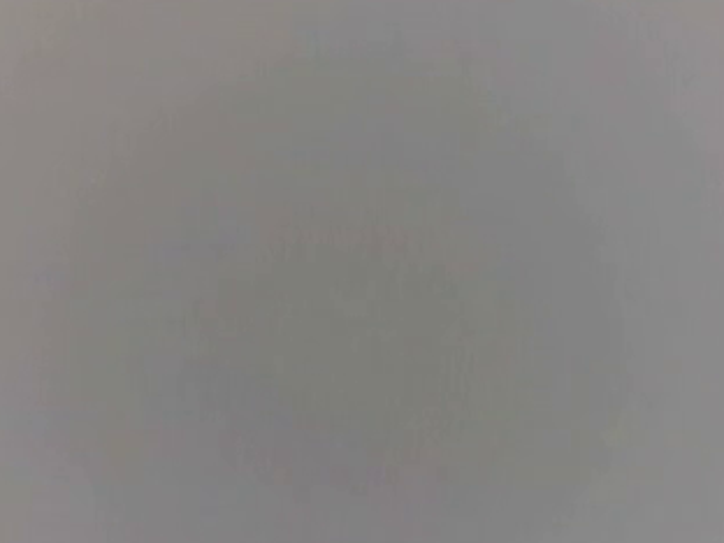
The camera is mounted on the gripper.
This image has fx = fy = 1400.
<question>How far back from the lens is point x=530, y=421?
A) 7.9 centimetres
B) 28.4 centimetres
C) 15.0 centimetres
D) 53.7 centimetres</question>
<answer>D</answer>
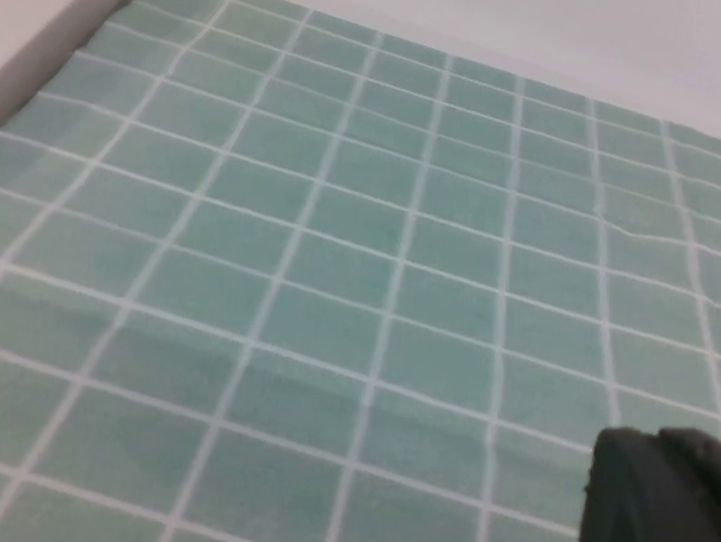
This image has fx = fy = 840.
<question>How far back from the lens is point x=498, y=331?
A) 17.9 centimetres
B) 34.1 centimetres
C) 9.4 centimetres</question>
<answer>B</answer>
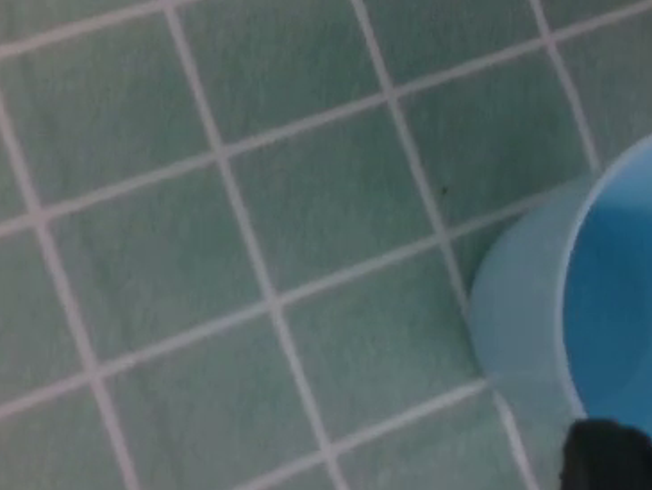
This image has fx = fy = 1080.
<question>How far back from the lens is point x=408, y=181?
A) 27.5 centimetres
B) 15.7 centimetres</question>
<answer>A</answer>
